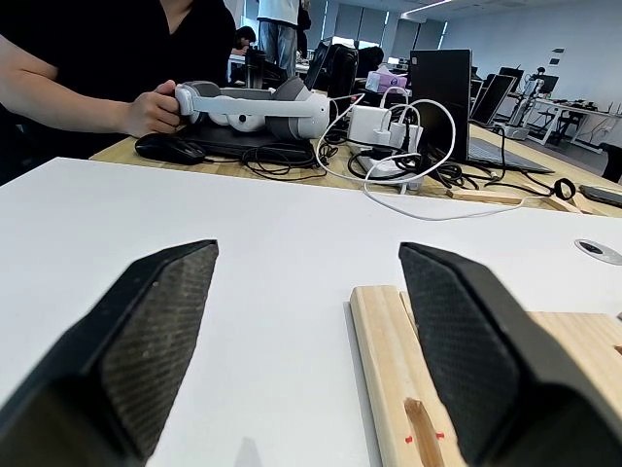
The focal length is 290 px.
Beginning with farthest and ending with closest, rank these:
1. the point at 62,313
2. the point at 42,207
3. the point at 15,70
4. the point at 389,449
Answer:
the point at 15,70, the point at 42,207, the point at 62,313, the point at 389,449

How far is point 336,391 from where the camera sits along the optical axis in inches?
7.31

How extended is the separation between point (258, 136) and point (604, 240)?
0.61 m

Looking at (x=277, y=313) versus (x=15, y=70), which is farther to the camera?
(x=15, y=70)

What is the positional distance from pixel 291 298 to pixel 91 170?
1.212 feet

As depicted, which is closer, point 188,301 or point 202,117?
point 188,301

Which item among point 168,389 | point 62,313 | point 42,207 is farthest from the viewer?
point 42,207

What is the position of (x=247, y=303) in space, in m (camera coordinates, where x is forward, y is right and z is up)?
(0.240, -0.051, -0.050)

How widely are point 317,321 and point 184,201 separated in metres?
0.25

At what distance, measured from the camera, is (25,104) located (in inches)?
20.23

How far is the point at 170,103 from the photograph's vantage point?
0.54 m

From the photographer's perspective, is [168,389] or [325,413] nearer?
[168,389]

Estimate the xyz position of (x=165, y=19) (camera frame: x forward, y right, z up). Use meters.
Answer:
(0.617, -0.302, 0.465)

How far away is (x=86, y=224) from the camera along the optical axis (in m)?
0.30

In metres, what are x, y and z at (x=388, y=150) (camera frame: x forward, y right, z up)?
(0.568, 0.152, 0.176)

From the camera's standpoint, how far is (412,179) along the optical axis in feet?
1.66

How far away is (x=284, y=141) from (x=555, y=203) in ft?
1.80

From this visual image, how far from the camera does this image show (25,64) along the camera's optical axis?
1.669ft

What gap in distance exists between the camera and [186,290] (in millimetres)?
77

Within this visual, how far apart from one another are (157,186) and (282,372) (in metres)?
0.32

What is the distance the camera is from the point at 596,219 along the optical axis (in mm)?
529

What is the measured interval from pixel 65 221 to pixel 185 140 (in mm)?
270

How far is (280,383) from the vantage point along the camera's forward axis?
18.5cm
